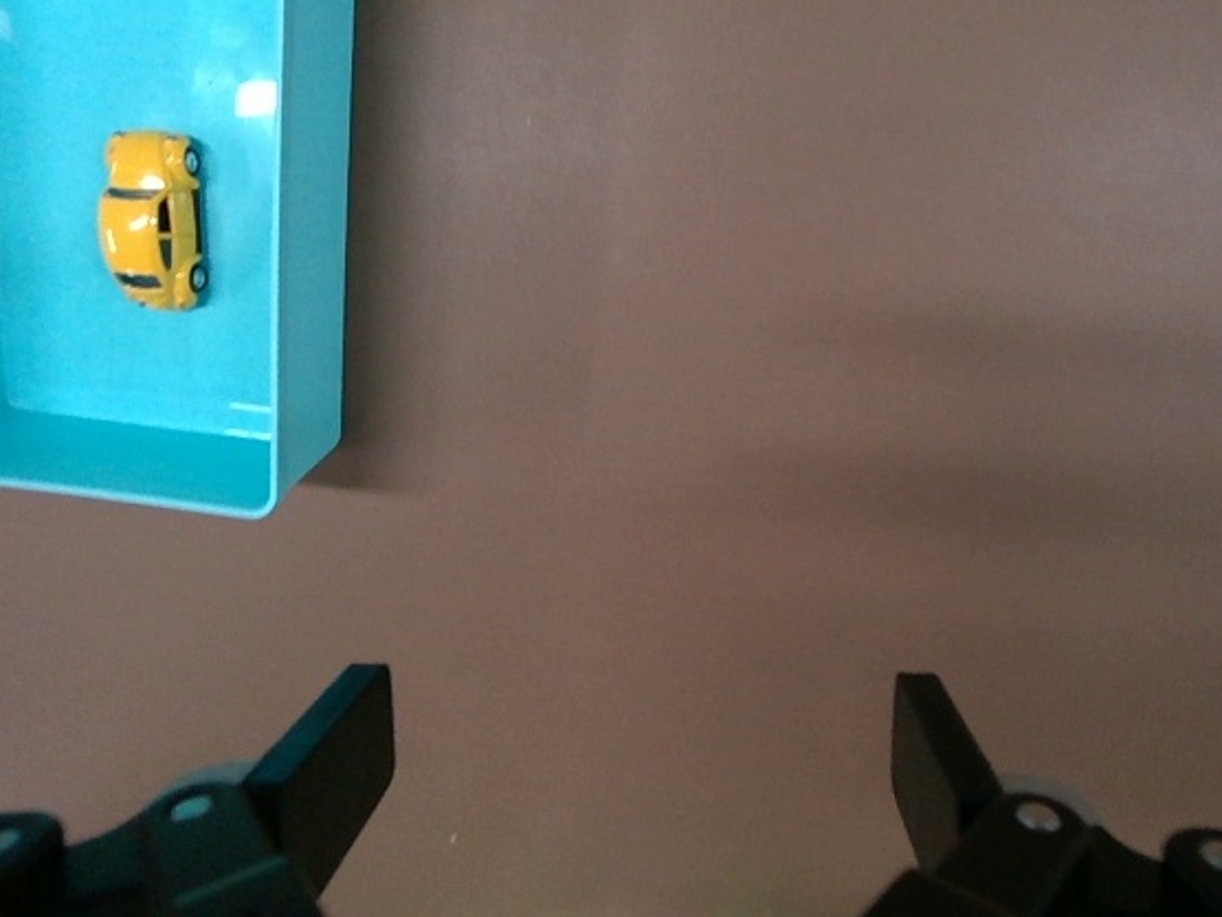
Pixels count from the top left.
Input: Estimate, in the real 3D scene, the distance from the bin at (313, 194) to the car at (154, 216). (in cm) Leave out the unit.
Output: 10.5
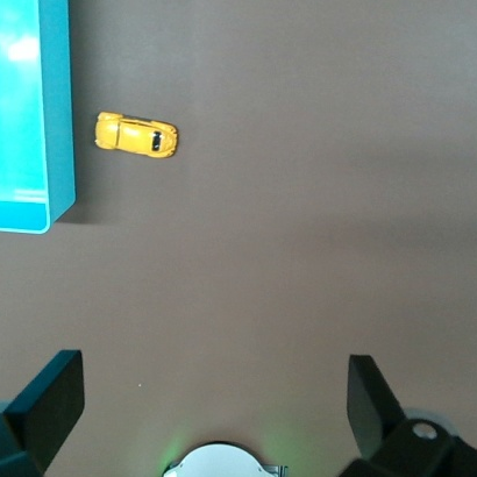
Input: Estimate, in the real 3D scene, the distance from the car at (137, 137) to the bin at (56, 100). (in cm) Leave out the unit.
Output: 10.6
